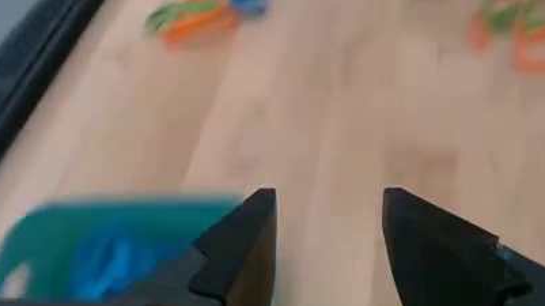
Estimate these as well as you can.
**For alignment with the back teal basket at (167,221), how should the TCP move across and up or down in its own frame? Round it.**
0.08 m left, 0.08 m down

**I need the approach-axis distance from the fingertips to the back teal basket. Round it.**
0.13 m

